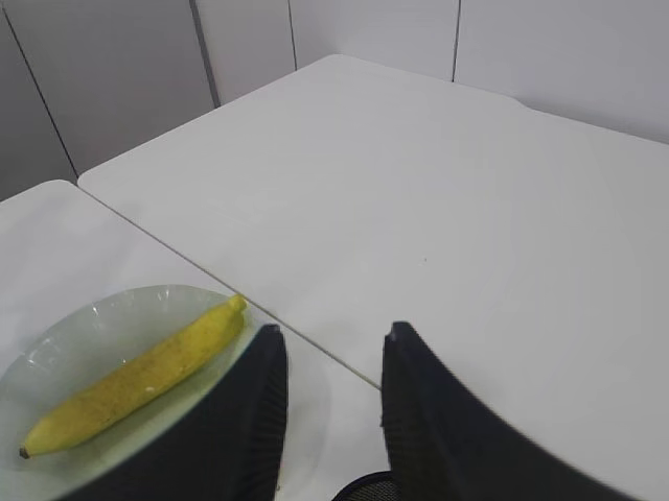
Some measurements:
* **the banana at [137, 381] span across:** 38 mm.
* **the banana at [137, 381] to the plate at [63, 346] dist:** 81 mm.
